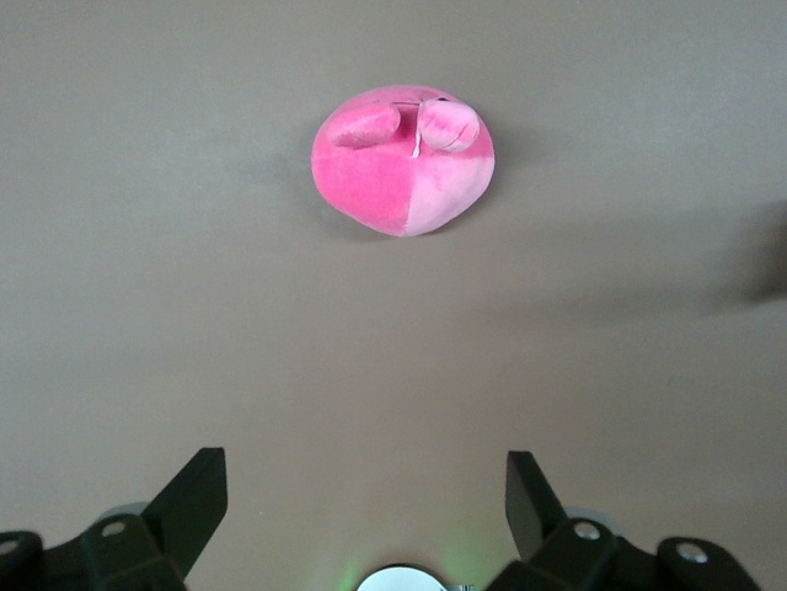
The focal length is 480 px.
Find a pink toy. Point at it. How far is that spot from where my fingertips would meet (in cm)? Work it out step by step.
Where the fingertips would meet: at (367, 481), depth ~ 16.4 cm
Pink toy: at (402, 156), depth ~ 44.9 cm
Ahead = object depth - fingertip depth = 44.9 - 16.4 = 28.5 cm
Right of the fingertips ~ 1.5 cm
Down from the fingertips ~ -19.8 cm
Straight-line distance = sqrt(ahead**2 + right**2 + down**2) = sqrt(28.5**2 + 1.5**2 + (-19.8)**2) = 34.7 cm
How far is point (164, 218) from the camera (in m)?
0.567
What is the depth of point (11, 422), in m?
0.636
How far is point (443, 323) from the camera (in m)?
0.581
